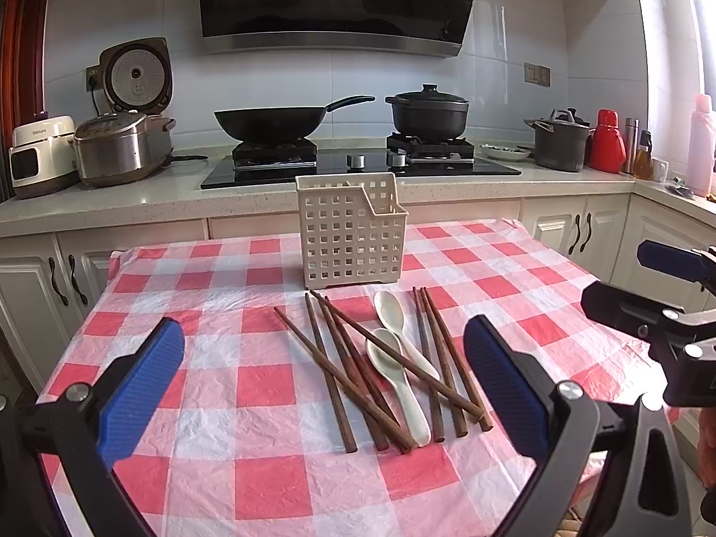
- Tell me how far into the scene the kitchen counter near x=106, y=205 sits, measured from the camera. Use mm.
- 608 millimeters.
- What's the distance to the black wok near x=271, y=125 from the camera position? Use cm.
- 79.2 centimeters.
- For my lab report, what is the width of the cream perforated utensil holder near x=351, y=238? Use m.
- My estimate is 0.145 meters.
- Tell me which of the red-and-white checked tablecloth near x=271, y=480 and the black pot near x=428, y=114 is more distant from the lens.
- The black pot, I'd say.
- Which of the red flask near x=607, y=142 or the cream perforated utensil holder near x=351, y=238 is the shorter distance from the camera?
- The cream perforated utensil holder is nearer the lens.
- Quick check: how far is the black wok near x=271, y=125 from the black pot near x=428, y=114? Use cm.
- Estimated: 41.6 centimeters.
